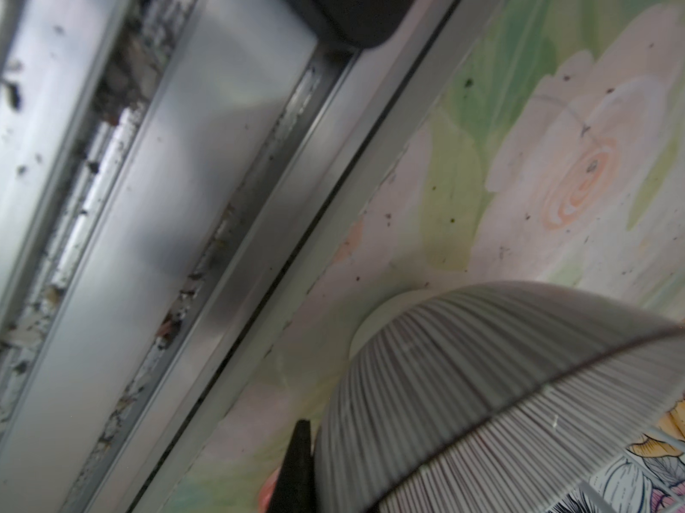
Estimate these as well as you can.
The surface at [23, 440] or the surface at [534, 91], which one's closer? Tell me briefly.

The surface at [23, 440], I think.

What is the distance between the camera and the surface at [628, 152]? Tell me briefly.

I'd say 15.0 centimetres.

Give me the depth of the surface at [218, 486]. Tell me briefly.

I'd say 12.1 centimetres.

Report the depth value at the surface at [495, 90]. Tell me briefly.

Estimated at 9.2 centimetres.

Length of the straight line joining the surface at [534, 91] and the surface at [554, 84]? Tell me briefly.

About 0.9 centimetres apart.

So how far away from us is the surface at [465, 158] in this picture? Tell me briefly.

10.0 centimetres or so.

